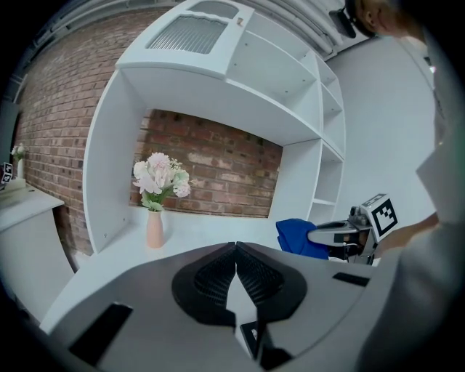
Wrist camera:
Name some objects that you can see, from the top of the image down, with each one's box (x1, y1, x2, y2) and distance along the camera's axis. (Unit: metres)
pale pink flower bouquet: [134, 153, 190, 211]; 0.217 m
pink vase: [147, 211, 164, 248]; 0.288 m

